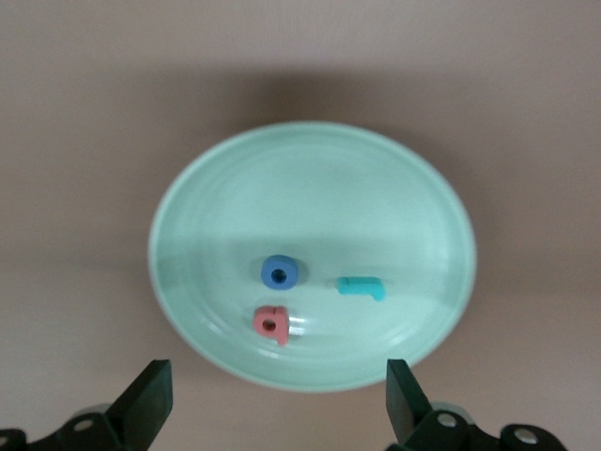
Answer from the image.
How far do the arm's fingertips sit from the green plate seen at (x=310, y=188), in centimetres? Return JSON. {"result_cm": 10.6}
